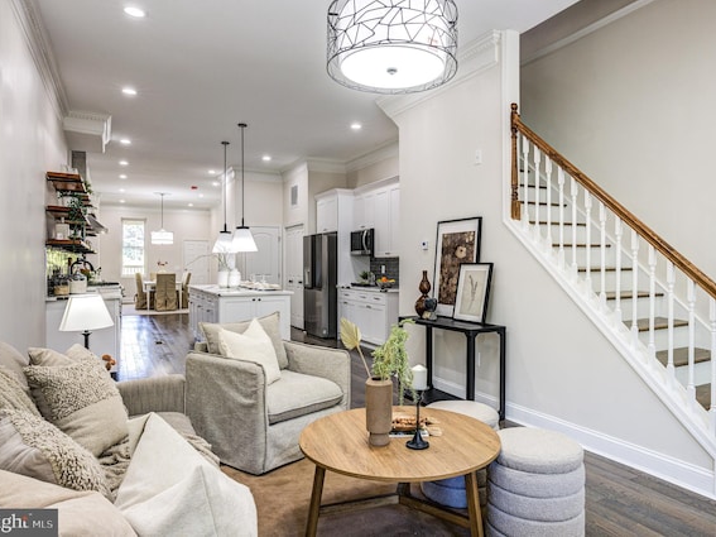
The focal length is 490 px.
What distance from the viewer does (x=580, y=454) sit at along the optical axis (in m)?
2.06

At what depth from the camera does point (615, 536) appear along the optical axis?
2157mm

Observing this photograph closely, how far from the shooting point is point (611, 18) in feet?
13.7

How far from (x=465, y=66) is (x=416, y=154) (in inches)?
41.0

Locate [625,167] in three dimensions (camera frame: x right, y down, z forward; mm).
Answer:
(2312, -872, 4114)

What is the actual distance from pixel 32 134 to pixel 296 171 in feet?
17.3

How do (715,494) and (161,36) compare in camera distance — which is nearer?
(715,494)

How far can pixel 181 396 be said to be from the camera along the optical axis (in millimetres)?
2862

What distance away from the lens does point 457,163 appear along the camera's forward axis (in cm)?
445

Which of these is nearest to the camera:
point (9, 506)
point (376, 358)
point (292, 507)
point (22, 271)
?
point (9, 506)

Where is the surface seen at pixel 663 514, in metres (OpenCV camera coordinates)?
(1.50, 1.21, 2.34)

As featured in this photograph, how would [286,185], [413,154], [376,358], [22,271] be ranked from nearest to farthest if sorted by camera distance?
[376,358]
[22,271]
[413,154]
[286,185]

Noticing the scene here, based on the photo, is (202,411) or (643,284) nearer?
(202,411)

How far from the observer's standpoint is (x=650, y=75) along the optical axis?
12.7 feet

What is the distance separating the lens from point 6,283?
10.3ft

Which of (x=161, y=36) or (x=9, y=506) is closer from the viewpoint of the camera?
(x=9, y=506)

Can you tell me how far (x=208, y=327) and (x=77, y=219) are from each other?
3.28 meters

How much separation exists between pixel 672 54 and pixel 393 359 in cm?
352

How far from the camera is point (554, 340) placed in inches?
137

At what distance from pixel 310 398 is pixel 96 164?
8.15 meters

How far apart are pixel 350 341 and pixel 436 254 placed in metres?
2.75

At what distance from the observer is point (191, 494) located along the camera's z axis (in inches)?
40.8

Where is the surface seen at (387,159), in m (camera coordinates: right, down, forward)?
(0.46, -1.71, 7.62)
